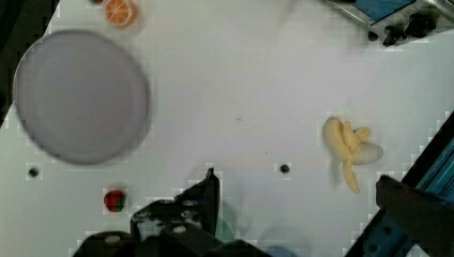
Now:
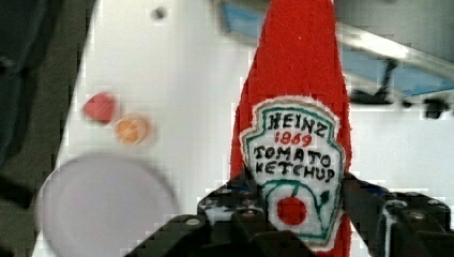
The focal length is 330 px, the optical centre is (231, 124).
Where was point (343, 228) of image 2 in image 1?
moved
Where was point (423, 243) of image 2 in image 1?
on the gripper
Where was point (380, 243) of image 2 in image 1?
on the gripper
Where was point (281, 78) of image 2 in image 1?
out of view
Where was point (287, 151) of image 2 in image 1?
out of view
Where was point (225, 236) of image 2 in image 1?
on the gripper
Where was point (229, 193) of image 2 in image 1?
on the gripper
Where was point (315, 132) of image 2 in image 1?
out of view
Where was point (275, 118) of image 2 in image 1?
out of view
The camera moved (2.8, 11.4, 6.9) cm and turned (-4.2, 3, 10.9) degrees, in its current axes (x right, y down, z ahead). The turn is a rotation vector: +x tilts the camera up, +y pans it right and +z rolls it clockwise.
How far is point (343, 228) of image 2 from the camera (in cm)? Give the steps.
In image 1: it moved, so can't triangulate
Depth: about 15.2 cm
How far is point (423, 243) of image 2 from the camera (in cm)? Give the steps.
In image 1: it moves with the camera, so can't triangulate
Depth: about 8.7 cm
